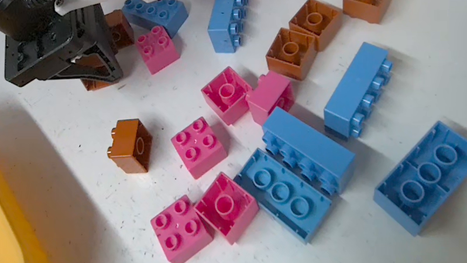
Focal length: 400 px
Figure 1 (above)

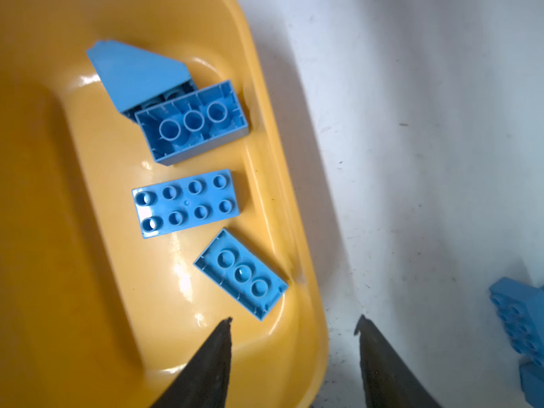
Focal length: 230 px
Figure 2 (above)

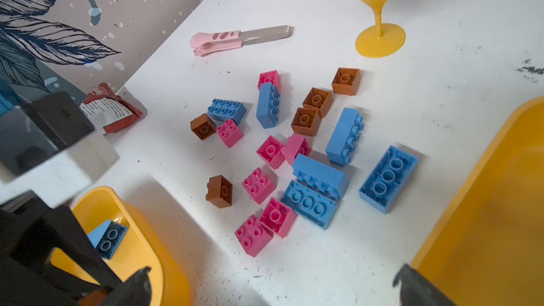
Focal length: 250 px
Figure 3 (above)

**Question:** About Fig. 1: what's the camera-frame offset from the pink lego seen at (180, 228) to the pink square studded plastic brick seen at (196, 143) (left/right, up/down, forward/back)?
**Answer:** right: 0.4 in / up: 2.0 in / forward: 1.3 in

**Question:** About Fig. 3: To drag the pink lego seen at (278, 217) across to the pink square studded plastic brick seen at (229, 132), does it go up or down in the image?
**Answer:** up

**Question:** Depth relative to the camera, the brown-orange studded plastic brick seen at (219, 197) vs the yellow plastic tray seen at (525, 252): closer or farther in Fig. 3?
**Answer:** farther

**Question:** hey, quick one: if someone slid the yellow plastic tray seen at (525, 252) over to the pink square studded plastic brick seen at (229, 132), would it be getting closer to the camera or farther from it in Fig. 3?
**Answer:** farther

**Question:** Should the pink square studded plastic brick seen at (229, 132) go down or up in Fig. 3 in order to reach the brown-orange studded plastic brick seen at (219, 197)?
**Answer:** down

